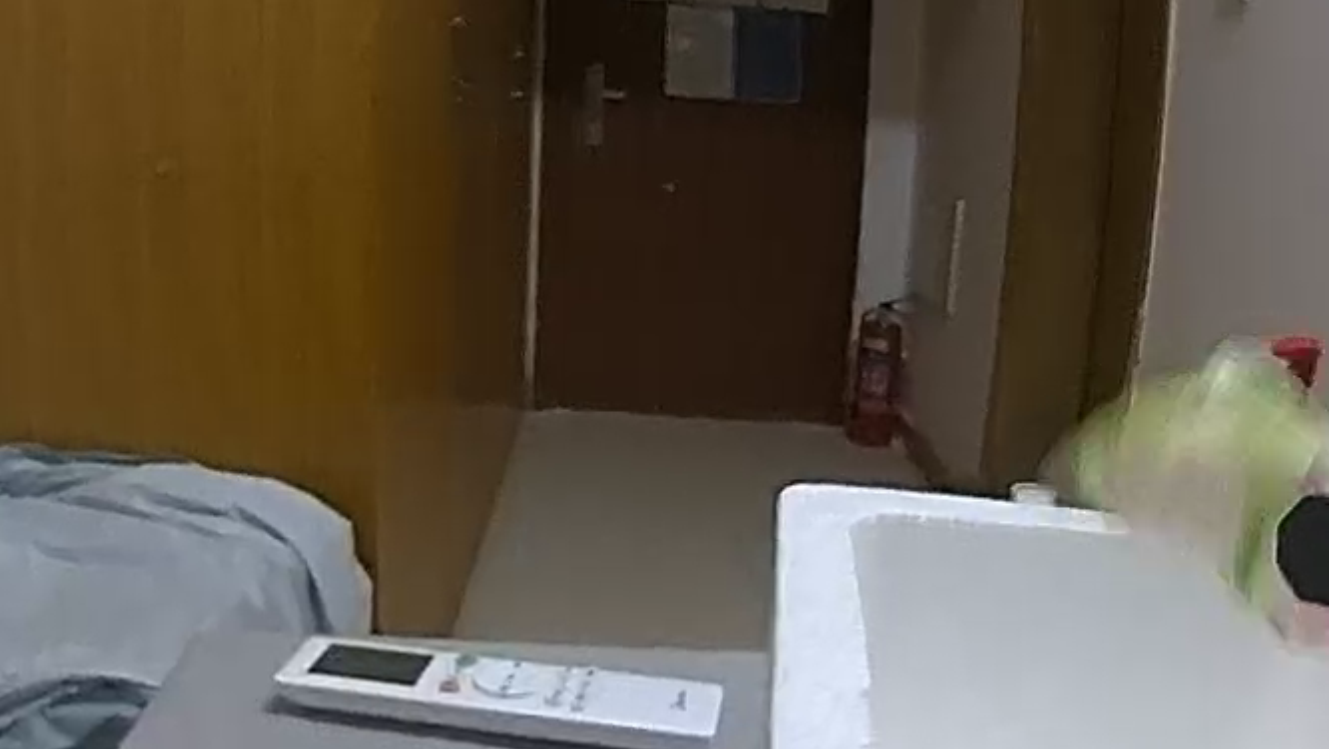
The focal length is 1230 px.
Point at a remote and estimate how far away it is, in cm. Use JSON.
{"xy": [344, 676], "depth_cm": 54.1}
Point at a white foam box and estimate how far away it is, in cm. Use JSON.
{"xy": [1030, 720], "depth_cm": 31.8}
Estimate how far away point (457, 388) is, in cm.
232.1
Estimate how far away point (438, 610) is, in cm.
217.2
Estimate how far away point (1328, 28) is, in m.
1.345
